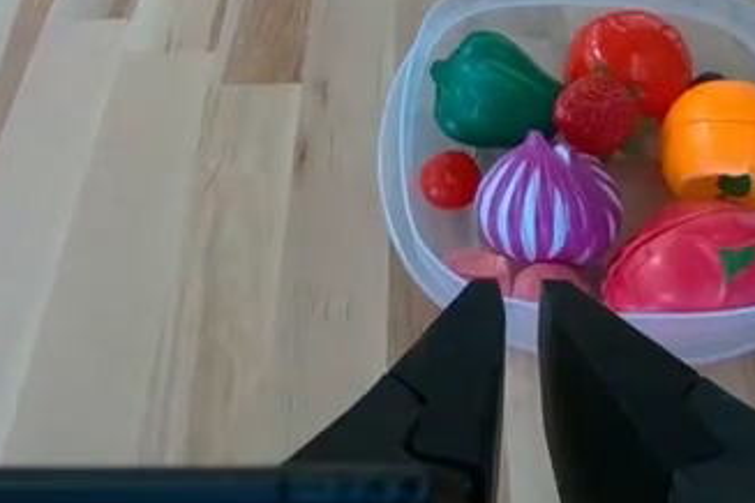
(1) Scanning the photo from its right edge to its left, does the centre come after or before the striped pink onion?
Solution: After
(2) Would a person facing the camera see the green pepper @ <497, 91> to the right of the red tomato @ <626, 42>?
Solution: Yes
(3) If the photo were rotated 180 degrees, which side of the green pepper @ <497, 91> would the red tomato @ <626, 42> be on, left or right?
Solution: Left
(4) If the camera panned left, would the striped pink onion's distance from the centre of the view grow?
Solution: Yes
